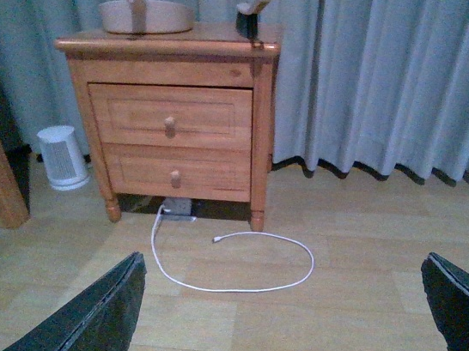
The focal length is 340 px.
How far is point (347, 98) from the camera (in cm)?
101.9
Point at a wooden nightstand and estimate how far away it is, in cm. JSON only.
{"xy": [176, 105], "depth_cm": 79.5}
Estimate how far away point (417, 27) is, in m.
0.89
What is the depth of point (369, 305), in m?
0.78
